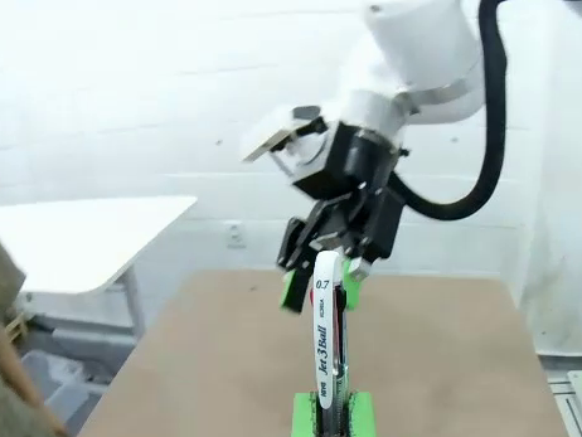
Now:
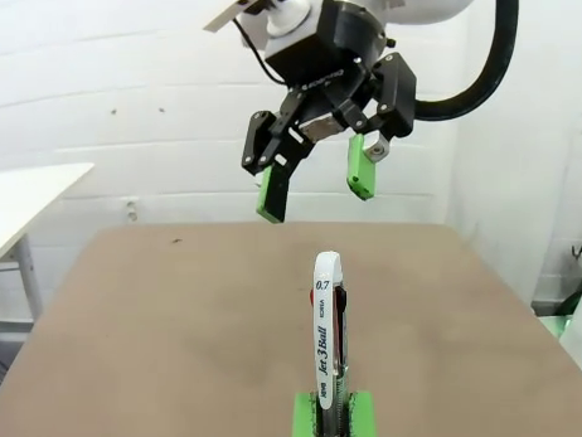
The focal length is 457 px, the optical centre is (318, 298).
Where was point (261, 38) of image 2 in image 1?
[288, 164]
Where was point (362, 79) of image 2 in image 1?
[361, 205]
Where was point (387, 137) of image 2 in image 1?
[369, 261]
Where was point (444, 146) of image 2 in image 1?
[529, 185]
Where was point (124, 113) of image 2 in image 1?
[228, 145]
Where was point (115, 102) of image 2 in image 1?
[220, 134]
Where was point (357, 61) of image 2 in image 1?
[361, 186]
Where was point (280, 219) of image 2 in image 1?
[299, 310]
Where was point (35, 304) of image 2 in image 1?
[138, 323]
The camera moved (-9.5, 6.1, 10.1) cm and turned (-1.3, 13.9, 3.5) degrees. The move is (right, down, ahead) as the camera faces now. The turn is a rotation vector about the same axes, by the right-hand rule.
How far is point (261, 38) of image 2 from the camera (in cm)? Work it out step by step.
Same point in image 1: (288, 164)
Lens distortion: too large to triangulate
Estimated depth ~ 30.2 cm
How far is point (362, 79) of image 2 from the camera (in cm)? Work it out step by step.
Same point in image 1: (361, 205)
Lens distortion: too large to triangulate
Estimated depth ~ 29.9 cm
